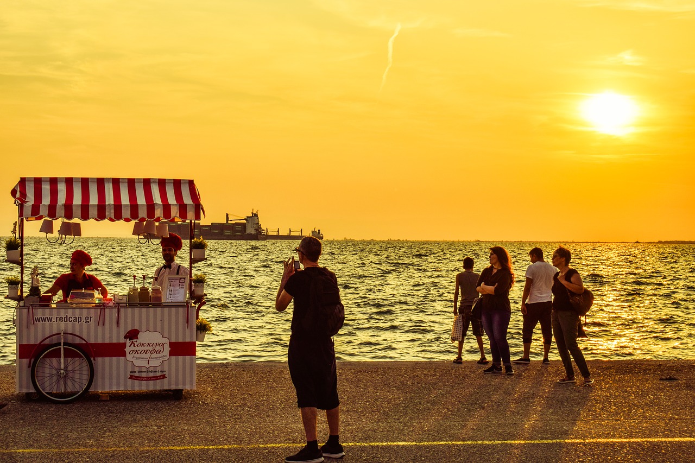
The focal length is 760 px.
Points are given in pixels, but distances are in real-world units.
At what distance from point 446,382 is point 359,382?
119 cm

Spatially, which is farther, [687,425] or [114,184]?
[114,184]

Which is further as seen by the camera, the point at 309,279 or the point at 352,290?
the point at 352,290

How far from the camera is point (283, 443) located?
7305 mm

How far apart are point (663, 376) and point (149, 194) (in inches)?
302

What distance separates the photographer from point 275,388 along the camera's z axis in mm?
9922

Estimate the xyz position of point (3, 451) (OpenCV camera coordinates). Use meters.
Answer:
(-3.15, 2.01, 6.97)

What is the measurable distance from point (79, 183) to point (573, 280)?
22.0ft

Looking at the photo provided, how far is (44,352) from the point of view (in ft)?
30.3

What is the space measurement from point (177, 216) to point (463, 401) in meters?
4.43

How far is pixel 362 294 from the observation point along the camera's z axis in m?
49.6

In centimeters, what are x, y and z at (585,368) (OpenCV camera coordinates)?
(321, 185, 1030)

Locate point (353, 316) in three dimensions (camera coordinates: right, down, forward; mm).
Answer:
(261, 3883, 34906)

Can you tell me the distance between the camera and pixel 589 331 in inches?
1195

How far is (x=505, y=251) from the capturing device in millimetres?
11375

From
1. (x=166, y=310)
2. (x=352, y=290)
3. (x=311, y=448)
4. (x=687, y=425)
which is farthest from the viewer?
(x=352, y=290)

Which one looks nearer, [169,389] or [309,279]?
[309,279]

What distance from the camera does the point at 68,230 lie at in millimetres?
11578

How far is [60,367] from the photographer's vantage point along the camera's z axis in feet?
30.3

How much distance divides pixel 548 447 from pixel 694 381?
443 cm

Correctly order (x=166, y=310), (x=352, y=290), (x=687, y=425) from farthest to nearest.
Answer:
(x=352, y=290) > (x=166, y=310) > (x=687, y=425)

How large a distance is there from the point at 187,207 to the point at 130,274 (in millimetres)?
57902

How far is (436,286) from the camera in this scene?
5919 cm
